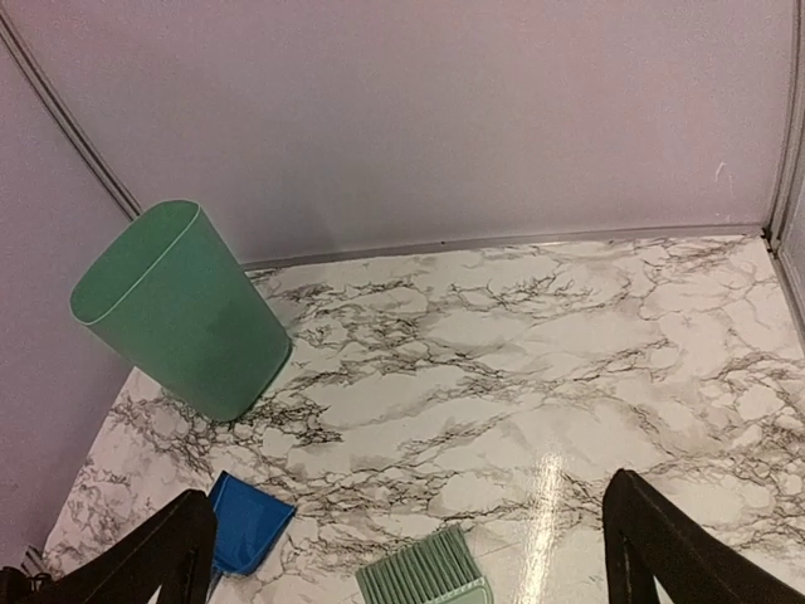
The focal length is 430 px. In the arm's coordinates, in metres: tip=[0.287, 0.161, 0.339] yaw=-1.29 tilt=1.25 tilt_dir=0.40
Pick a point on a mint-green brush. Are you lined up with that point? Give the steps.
Mint-green brush: at (434, 571)
Going straight down, the gripper lands at: (517, 597)
Error right in the image ≈ -0.077 m
Error up in the image ≈ 0.037 m
Image right, in the arm's axes = (cos(yaw), sin(yaw)) = (cos(-1.29), sin(-1.29)) = (0.277, -0.961)
Image up, in the arm's axes = (-sin(yaw), cos(yaw)) = (0.961, 0.277)
Move = error right × image right + error up × image up = -0.077 × (0.277, -0.961) + 0.037 × (0.961, 0.277) = (0.014, 0.084) m
Goal = tip + move = (0.287, 0.161) + (0.014, 0.084) = (0.301, 0.245) m
Length of the move = √(0.014² + 0.084²) = 0.085 m
Lined up (within 0.02 m)? 0.085 ≥ 0.02, so no
